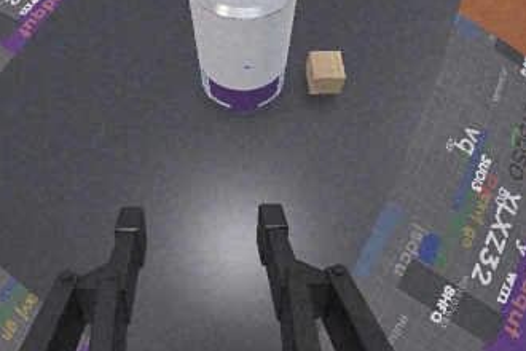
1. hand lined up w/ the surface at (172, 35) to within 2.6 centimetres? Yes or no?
no
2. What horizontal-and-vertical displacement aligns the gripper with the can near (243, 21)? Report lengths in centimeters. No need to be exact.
right 2, up 8
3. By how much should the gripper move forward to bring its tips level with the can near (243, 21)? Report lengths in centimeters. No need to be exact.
8
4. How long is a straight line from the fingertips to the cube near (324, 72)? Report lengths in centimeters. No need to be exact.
19
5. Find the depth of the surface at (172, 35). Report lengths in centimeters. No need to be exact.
36
